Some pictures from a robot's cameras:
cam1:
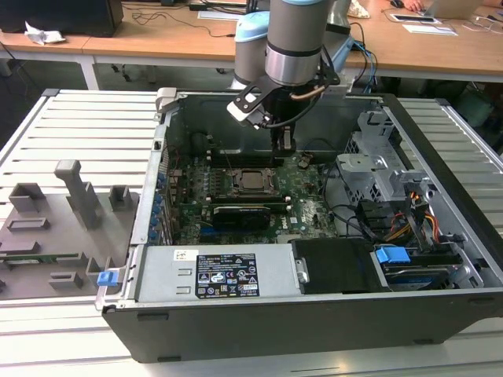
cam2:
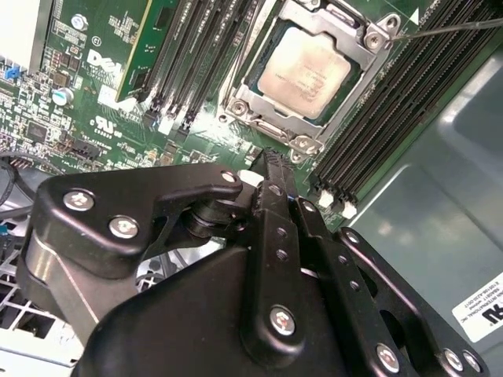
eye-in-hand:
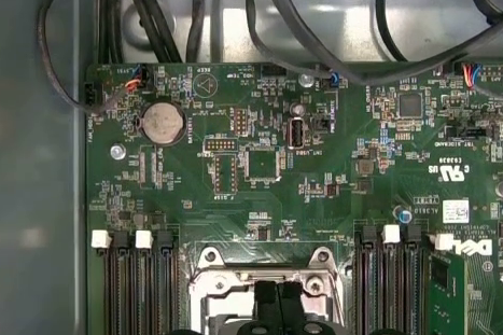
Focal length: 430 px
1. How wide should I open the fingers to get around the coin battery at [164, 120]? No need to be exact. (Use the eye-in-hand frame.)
22 millimeters
